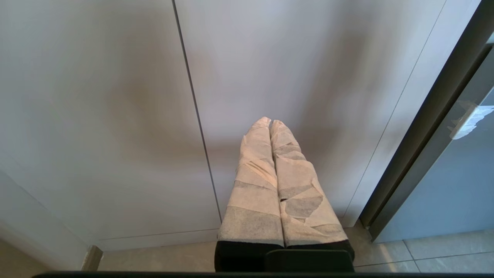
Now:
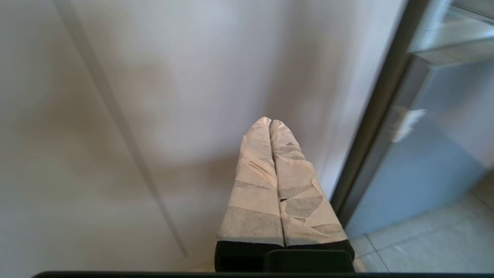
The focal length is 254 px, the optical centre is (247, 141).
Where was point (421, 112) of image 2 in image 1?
[491, 108]
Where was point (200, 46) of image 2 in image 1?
[272, 21]
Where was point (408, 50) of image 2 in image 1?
[489, 40]
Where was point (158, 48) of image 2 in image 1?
[235, 19]
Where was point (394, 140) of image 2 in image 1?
[455, 137]
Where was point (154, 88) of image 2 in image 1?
[224, 58]
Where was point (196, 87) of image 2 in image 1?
[261, 61]
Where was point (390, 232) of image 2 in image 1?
[432, 244]
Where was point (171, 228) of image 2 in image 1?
[213, 200]
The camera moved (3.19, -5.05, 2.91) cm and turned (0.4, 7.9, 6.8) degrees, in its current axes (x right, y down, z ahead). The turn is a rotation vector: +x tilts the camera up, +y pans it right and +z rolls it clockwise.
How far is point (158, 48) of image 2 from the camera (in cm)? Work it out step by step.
Match in image 1: (235, 19)
Lens distortion: small
Without the rotation = (235, 19) rotated by (-0.4, -7.9, -6.8) degrees = (185, 23)
Shift in x = 185 − 158 = 27 px
Pixels from centre = 185 − 247 = -62 px
Depth = (focal length × move right − pixels from centre × move ahead) ÷ shift = (254 × 3.19 − (-62) × 2.91) ÷ 27 = (810.26 − (-180.42)) ÷ 27 = 990.68 ÷ 27 = 36.7 cm
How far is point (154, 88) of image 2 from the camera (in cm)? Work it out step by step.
Match in image 1: (224, 58)
Lens distortion: small
Without the rotation = (224, 58) rotated by (-0.4, -7.9, -6.8) degrees = (178, 63)
Shift in y = 63 − 88 = -25 px
Pixels from centre = 63 − 141 = -78 px
Depth = (focal length × move down − pixels from centre × move ahead) ÷ shift = (254 × (-5.05) − (-78) × 2.91) ÷ (-25) = (-1282.7 − (-226.98)) ÷ (-25) = -1055.72 ÷ (-25) = 42.2 cm
